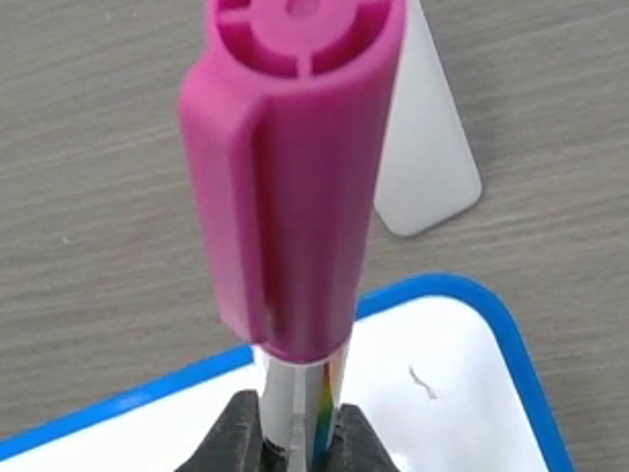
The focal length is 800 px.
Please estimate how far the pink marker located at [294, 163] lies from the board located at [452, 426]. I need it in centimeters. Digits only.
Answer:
16.2
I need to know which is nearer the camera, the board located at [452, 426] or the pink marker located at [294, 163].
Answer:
pink marker
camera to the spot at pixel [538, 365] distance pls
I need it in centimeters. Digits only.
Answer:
31.8
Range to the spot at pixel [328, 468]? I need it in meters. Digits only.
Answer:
0.117
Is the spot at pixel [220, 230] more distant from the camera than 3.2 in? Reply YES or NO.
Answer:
NO.
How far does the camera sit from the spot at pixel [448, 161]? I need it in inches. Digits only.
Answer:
12.7
